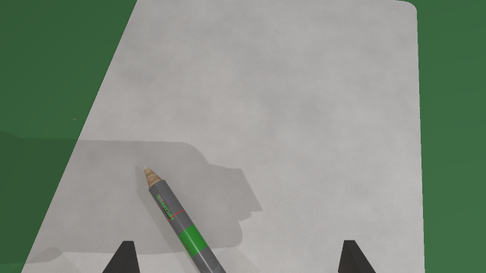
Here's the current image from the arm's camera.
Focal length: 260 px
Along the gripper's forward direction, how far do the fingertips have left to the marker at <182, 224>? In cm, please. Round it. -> Looks like 4 centimeters.
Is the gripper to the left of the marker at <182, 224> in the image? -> Nope
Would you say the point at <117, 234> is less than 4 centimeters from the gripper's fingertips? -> Nope
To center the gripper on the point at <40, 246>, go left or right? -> Left, judging by the image.
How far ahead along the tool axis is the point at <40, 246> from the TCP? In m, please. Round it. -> Close to 0.04 meters.
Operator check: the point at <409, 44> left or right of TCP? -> That's right.
